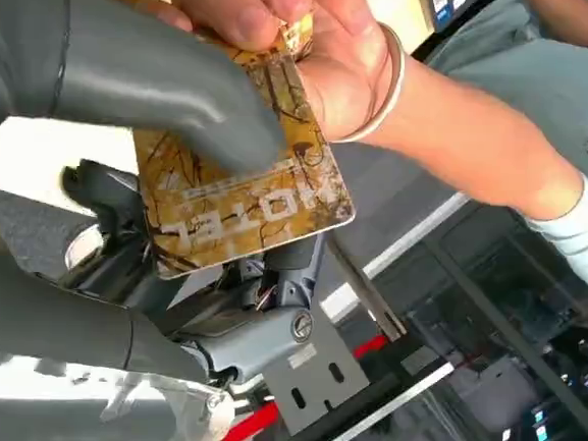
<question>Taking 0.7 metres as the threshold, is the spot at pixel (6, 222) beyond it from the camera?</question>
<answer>Yes.</answer>
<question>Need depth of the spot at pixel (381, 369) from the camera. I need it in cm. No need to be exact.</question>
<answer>Roughly 96 centimetres.</answer>
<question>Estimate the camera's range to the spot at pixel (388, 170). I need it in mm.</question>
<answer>Roughly 2445 millimetres.</answer>
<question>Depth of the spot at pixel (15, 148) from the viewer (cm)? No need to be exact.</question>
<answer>Roughly 36 centimetres.</answer>
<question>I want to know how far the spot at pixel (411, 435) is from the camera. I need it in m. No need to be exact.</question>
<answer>Roughly 3.30 metres.</answer>
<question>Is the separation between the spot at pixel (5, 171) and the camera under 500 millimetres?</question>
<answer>Yes.</answer>
